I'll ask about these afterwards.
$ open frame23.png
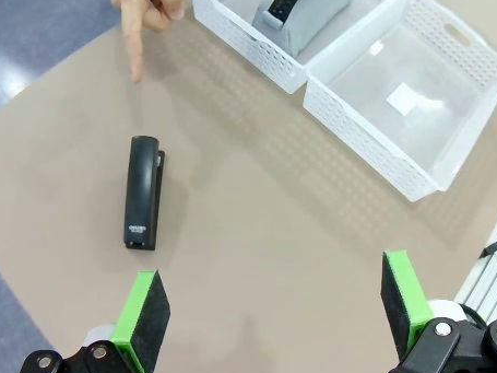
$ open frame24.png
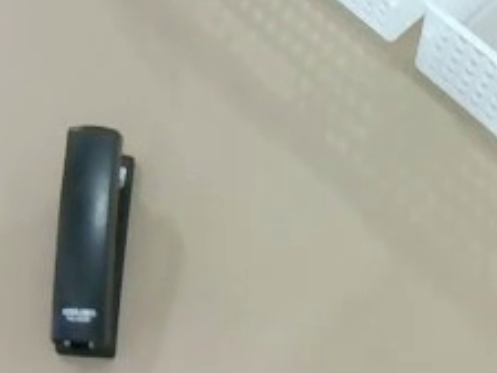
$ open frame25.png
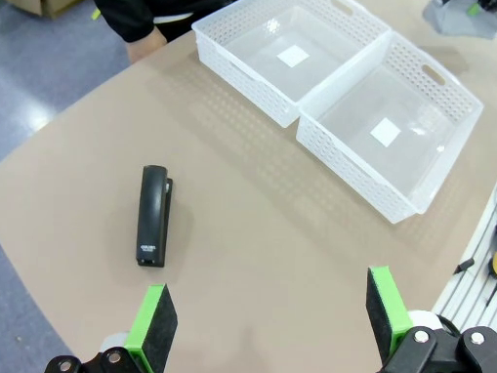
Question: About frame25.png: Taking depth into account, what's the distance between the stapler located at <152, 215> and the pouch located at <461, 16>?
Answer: 69.8 centimetres.

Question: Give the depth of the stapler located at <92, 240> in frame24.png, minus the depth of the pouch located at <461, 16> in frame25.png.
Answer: -17.8 centimetres.

